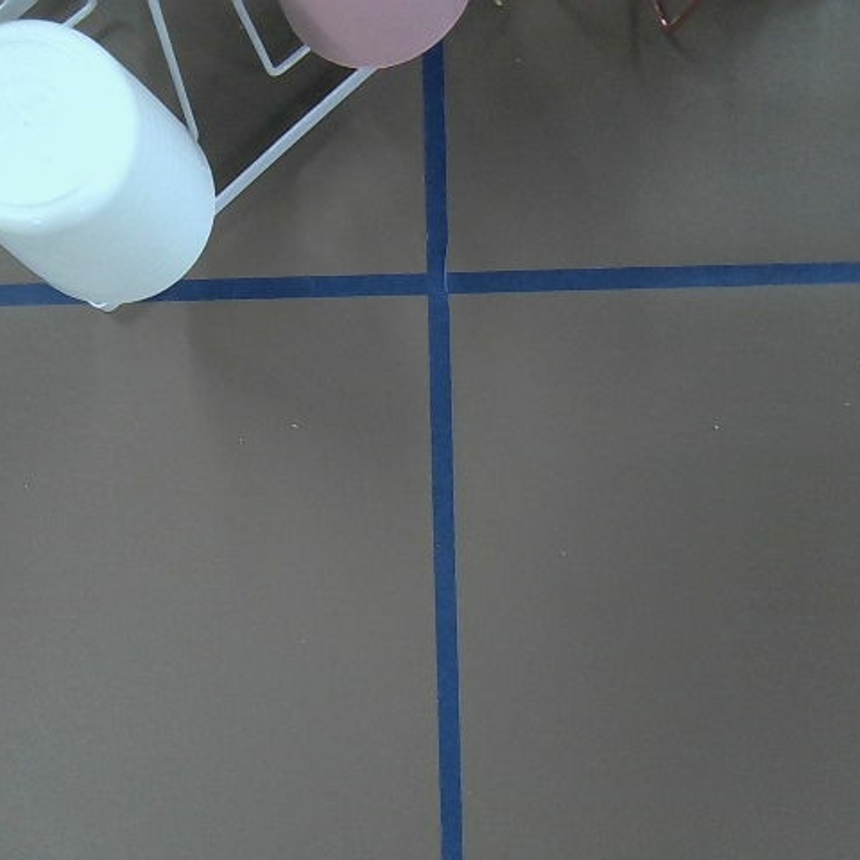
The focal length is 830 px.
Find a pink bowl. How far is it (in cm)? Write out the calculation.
Position in the image: (361, 34)
Edge pixels: (298, 34), (447, 34)
Size in the image = 447 - 298 = 149 px
Physical size ≈ 5.6 cm
Distance = focal length · physical size / size in the image = 830 · 5.6 / 149 = 31.2 cm
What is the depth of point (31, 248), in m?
0.237
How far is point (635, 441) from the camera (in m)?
0.381
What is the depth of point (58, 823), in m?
0.386
